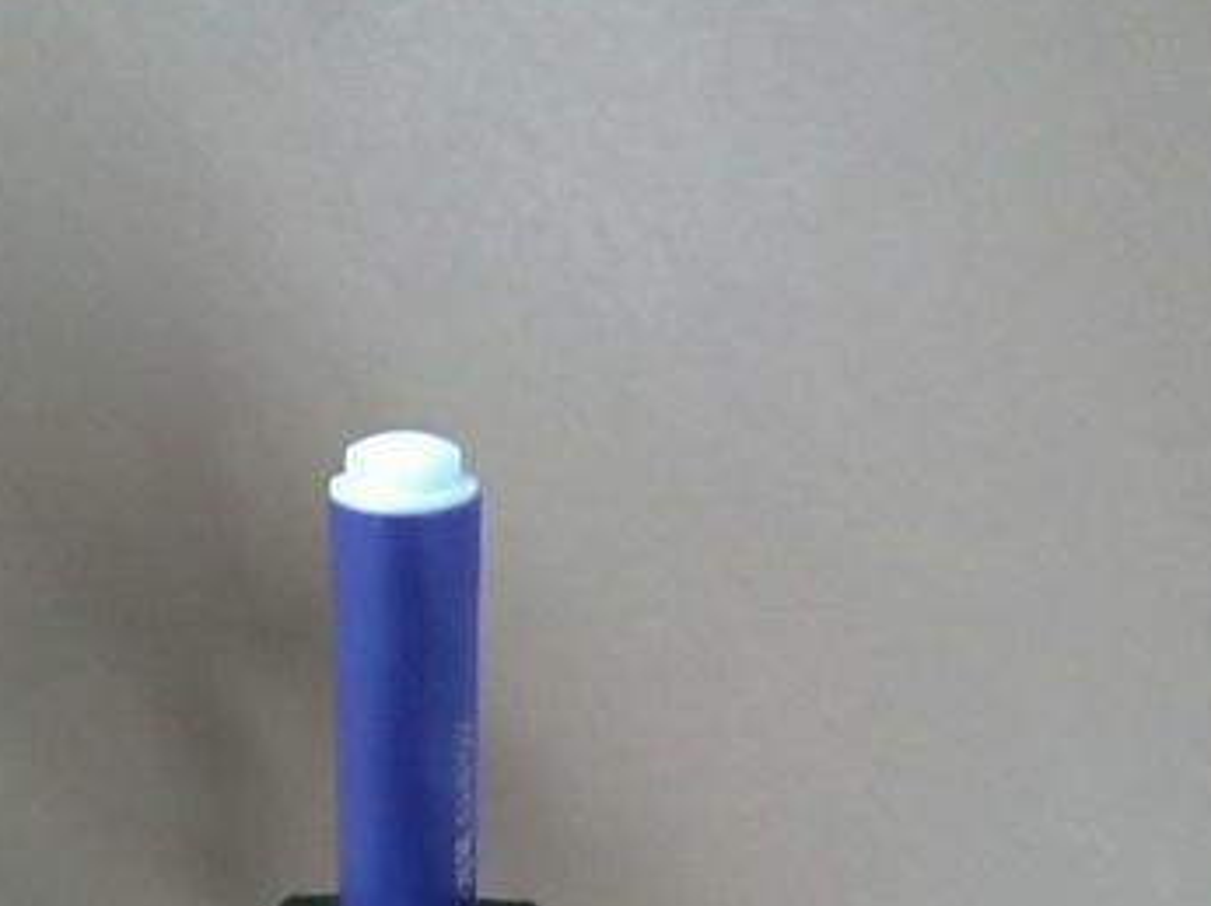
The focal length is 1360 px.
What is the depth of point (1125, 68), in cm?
30.1
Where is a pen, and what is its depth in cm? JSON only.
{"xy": [404, 739], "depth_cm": 13.9}
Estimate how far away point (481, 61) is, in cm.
29.1
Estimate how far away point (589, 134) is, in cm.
29.5
